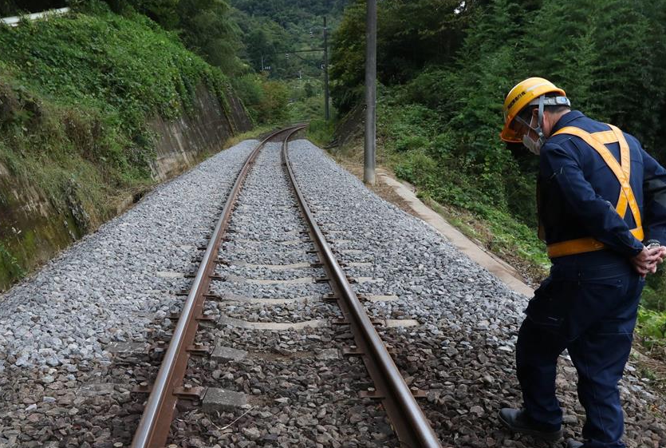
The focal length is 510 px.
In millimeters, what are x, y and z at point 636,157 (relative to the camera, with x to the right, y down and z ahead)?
(1393, -299, 2492)

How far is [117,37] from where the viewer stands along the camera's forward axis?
15.1 m

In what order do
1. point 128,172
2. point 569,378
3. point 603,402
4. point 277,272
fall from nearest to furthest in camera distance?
point 603,402, point 569,378, point 277,272, point 128,172

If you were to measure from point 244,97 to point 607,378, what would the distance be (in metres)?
45.6

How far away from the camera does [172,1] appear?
25417 mm

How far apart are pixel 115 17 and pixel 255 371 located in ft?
59.3

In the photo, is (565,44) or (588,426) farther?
(565,44)

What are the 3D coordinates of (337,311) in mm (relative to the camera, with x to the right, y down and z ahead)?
(32, 731, 4188)

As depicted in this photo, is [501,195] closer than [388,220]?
No

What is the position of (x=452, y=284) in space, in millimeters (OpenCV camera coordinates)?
(1115, 579, 4867)

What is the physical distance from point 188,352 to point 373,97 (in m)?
10.5

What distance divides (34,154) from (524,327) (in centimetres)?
645

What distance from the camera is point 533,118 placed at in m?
2.62

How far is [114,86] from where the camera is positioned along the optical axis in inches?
479

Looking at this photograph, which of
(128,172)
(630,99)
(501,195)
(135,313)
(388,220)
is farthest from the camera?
(630,99)

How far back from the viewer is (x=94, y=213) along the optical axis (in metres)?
7.22

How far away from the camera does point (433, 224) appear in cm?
807

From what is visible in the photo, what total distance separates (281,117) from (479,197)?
137 ft

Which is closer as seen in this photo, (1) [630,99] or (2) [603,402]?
(2) [603,402]

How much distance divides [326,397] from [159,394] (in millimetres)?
962

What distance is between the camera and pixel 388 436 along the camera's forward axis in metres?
2.61

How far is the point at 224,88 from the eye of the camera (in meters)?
30.6

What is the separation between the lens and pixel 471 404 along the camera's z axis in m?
2.92
